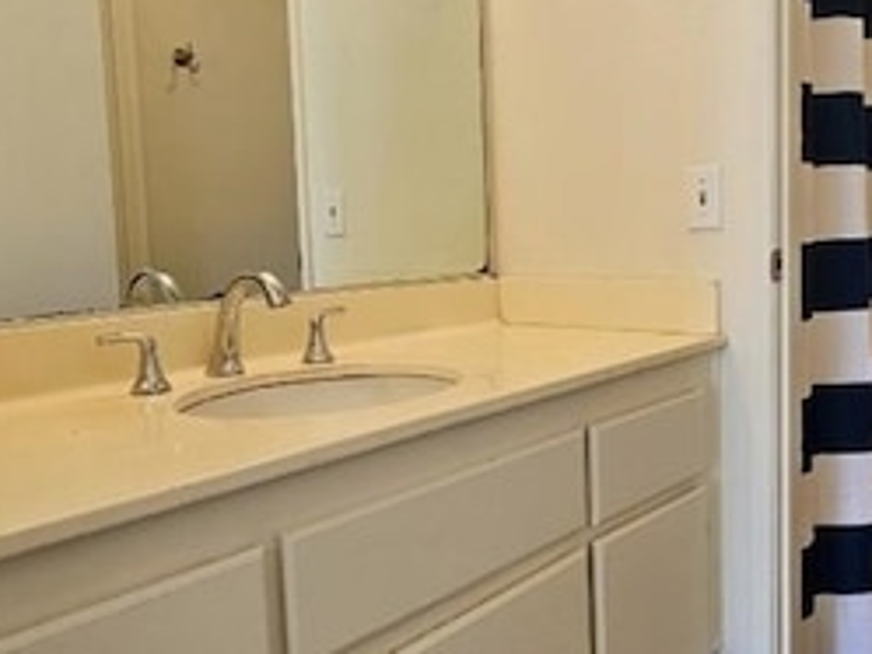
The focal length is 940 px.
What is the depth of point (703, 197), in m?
1.685
